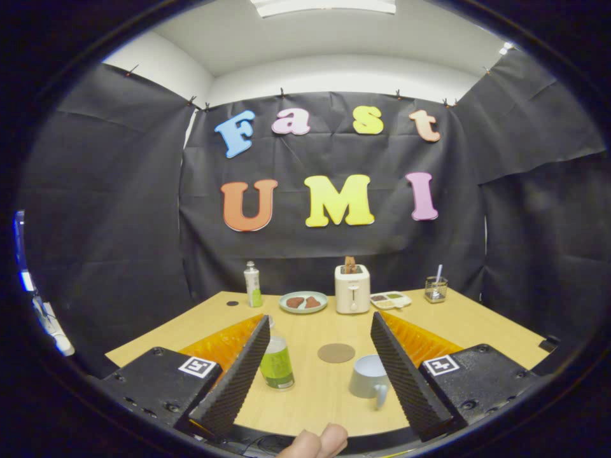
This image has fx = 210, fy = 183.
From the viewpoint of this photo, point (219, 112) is 108.2 cm away.
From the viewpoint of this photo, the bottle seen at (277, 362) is 26.3 cm away.
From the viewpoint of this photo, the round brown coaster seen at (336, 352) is 41.9 cm away.
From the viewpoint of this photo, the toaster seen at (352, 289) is 65.6 cm away.
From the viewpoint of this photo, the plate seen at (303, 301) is 80.0 cm away.
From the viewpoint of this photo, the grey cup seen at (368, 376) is 22.7 cm away.
